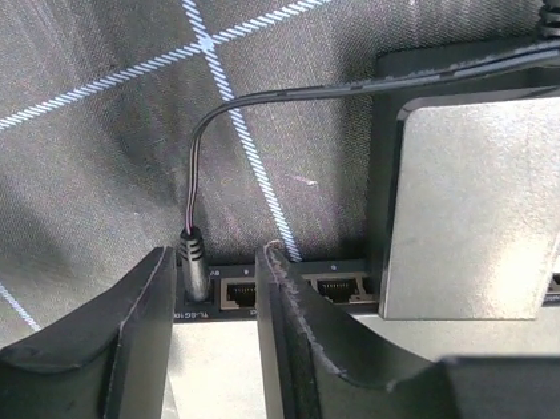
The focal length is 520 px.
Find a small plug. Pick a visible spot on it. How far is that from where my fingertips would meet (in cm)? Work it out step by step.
Where the fingertips would meet: at (213, 259), depth ≈ 14.9 cm
Small plug: at (192, 253), depth ≈ 16.0 cm
Forward = object depth − fingertip depth = 16.0 − 14.9 = 1.1 cm
Right of the fingertips ≈ -0.7 cm
Down from the fingertips ≈ -0.1 cm
Distance = √(forward² + right² + down²) = √(1.1² + (-0.7)² + (-0.1)²) = 1.3 cm
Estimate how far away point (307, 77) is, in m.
0.138
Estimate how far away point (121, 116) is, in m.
0.146
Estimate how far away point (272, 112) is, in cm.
14.4
